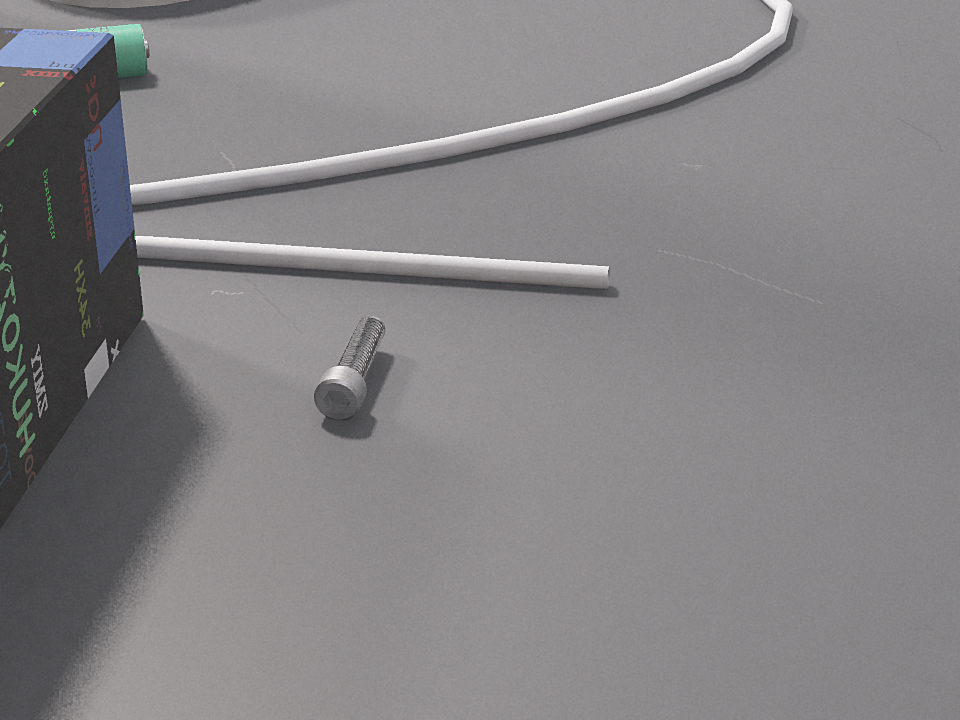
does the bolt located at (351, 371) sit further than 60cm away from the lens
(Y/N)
N
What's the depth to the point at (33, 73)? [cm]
34.3
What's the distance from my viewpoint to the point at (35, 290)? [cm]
33.3
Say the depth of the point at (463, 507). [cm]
33.1
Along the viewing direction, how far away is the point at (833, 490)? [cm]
33.5
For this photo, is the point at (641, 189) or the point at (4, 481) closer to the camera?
point at (4, 481)
